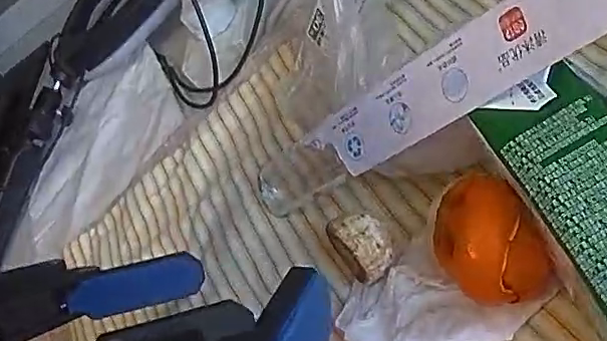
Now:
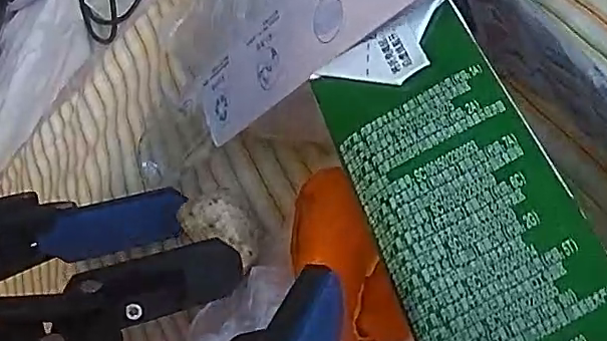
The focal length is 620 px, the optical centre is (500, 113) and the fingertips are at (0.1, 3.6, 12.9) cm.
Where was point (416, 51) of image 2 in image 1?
[545, 88]
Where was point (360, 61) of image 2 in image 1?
[504, 99]
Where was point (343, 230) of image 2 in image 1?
[493, 213]
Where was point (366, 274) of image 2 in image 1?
[509, 239]
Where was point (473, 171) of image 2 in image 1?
[596, 156]
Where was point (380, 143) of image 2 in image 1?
[531, 145]
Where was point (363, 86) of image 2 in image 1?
[509, 113]
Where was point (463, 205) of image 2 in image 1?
[593, 177]
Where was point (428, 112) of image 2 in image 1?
[561, 124]
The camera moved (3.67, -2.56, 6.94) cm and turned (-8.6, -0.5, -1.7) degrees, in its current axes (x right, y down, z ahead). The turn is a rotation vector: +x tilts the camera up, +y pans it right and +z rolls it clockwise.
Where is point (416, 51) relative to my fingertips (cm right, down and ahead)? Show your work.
In image 1: (545, 88)
Lens distortion: small
Without the rotation = (545, 88) rotated by (8.6, 0.5, 1.7) degrees = (553, -5)
Shift in x = 553 - 416 = 137 px
Pixels from centre = 553 - 500 = 53 px
Depth = (focal length * move right - pixels from centre * move ahead) / shift = (620 * 3.67 - 53 * 6.94) / 137 = (2275.4 - 367.82) / 137 = 1907.58 / 137 = 13.9 cm
Right of the camera = (x - centre x) * depth / focal length = (416 - 500) * 13.9 / 620 = -1.9 cm
Down from the camera = (y - centre y) * depth / focal length = (51 - 113) * 13.9 / 620 = -1.4 cm
From the fingertips = (right, down, depth) - fingertips = (-1.9, -1.4, 13.9) - (0.1, 3.6, 12.9) = (-2.0, -5.0, 1.0) cm
Between the fingers? no
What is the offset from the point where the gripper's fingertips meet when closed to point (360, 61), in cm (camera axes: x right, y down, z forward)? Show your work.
In image 1: (504, 99)
Lens distortion: small
Without the rotation = (504, 99) rotated by (8.6, 0.5, 1.7) degrees = (511, 5)
Shift in x = 511 - 360 = 151 px
Pixels from centre = 511 - 500 = 11 px
Depth = (focal length * move right - pixels from centre * move ahead) / shift = (620 * 3.67 - 11 * 6.94) / 151 = (2275.4 - 76.34) / 151 = 2199.06 / 151 = 14.6 cm
Right of the camera = (x - centre x) * depth / focal length = (360 - 500) * 14.6 / 620 = -3.3 cm
Down from the camera = (y - centre y) * depth / focal length = (61 - 113) * 14.6 / 620 = -1.2 cm
From the fingertips = (right, down, depth) - fingertips = (-3.3, -1.2, 14.6) - (0.1, 3.6, 12.9) = (-3.4, -4.8, 1.7) cm
Between the fingers? no
